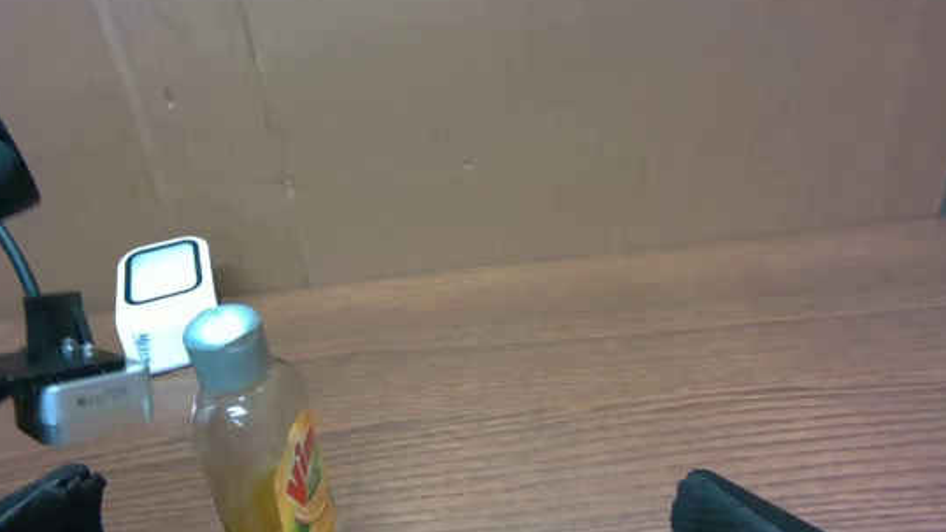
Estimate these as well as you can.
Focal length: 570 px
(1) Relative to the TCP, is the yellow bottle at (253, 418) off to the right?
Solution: no
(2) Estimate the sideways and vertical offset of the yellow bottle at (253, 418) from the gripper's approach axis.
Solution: left 2.4 in, down 2.8 in
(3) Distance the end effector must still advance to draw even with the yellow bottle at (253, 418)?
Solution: ~4.5 in
